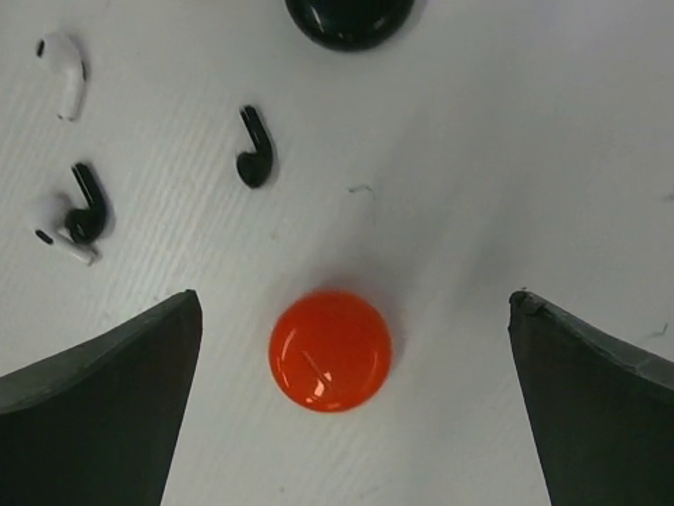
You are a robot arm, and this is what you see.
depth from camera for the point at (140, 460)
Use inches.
approximately 4.4 inches
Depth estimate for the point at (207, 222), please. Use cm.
approximately 22.5 centimetres
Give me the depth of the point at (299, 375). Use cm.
approximately 21.3 centimetres
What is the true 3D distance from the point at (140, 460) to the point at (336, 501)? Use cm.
approximately 15.5 centimetres
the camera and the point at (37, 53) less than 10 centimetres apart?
no
